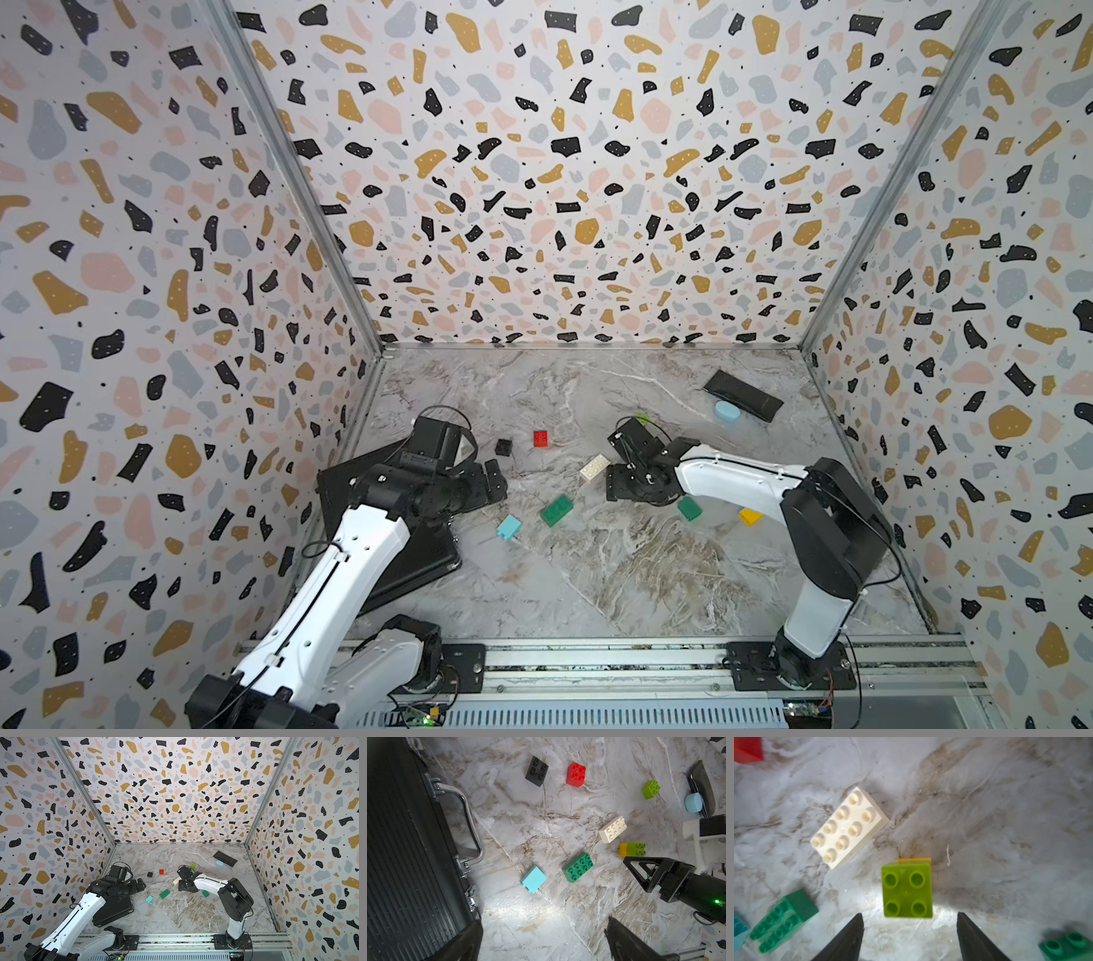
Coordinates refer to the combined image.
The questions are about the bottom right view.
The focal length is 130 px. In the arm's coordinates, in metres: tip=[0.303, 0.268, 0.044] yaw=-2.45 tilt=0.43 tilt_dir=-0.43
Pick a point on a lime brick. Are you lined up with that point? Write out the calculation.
Lime brick: pixel (906, 890)
Where the gripper would land: (916, 901)
Offset right in the picture ≈ 0.000 m
Offset up in the picture ≈ 0.028 m
Picture right, in the arm's axes = (cos(yaw), sin(yaw)) = (cos(-2.45), sin(-2.45)) = (-0.770, -0.638)
Picture up, in the arm's axes = (-sin(yaw), cos(yaw)) = (0.638, -0.770)
Move = offset right · picture right + offset up · picture up = 0.000 · (-0.770, -0.638) + 0.028 · (0.638, -0.770) = (0.018, -0.022) m
Goal = tip + move = (0.303, 0.268) + (0.018, -0.022) = (0.321, 0.246) m
Distance to move = √(0.018² + (-0.022)²) = 0.028 m
Lined up (within 0.02 m)? 0.028 ≥ 0.02, so no
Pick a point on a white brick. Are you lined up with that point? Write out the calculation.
White brick: pixel (849, 828)
Where the gripper would land: (916, 901)
Offset right in the picture ≈ -0.052 m
Offset up in the picture ≈ 0.065 m
Picture right, in the arm's axes = (cos(yaw), sin(yaw)) = (cos(-2.45), sin(-2.45)) = (-0.770, -0.638)
Picture up, in the arm's axes = (-sin(yaw), cos(yaw)) = (0.638, -0.770)
Move = offset right · picture right + offset up · picture up = -0.052 · (-0.770, -0.638) + 0.065 · (0.638, -0.770) = (0.082, -0.017) m
Goal = tip + move = (0.303, 0.268) + (0.082, -0.017) = (0.385, 0.251) m
Distance to move = √(0.082² + (-0.017)²) = 0.084 m
Lined up (within 0.02 m)? 0.084 ≥ 0.02, so no
